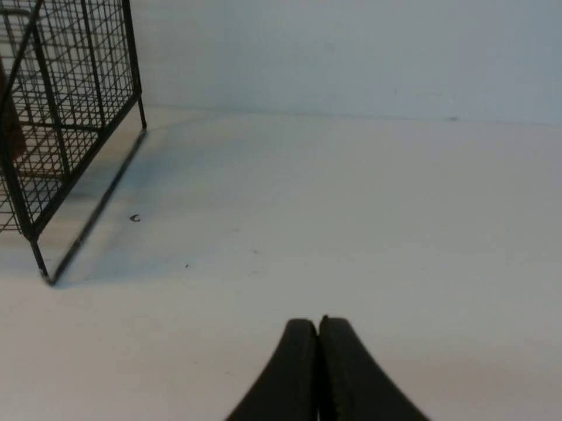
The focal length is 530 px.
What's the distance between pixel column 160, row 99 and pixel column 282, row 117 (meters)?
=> I get 0.137 meters.
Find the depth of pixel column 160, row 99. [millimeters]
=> It's roughly 600 millimeters from the lens.
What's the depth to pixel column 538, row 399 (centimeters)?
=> Roughly 28.8 centimeters.
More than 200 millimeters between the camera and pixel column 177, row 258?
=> Yes
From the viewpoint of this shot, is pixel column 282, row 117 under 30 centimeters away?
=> No
